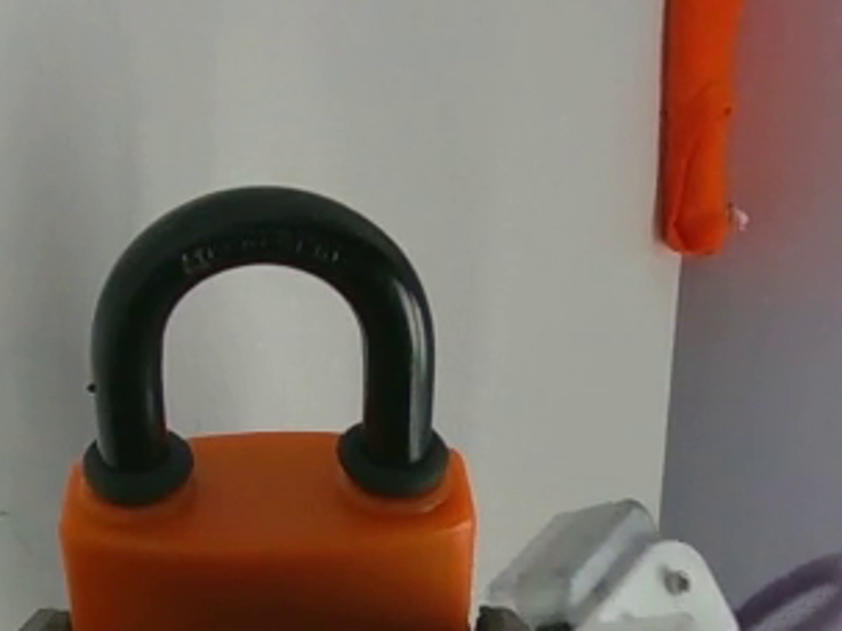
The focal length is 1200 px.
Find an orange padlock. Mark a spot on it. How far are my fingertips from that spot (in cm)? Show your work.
Where the fingertips would meet: pixel (283, 630), depth: about 14.9 cm
Orange padlock: pixel (267, 552), depth: about 11.8 cm
Ahead = object depth - fingertip depth = 11.8 - 14.9 = -3.1 cm
Right of the fingertips: about -0.1 cm
Down from the fingertips: about -1.2 cm
Straight-line distance = sqrt(ahead^2 + right^2 + down^2) = sqrt((-3.1)^2 + (-0.1)^2 + (-1.2)^2) = 3.3 cm
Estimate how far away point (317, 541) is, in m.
0.118
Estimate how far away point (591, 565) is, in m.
0.258
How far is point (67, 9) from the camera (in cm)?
34.6
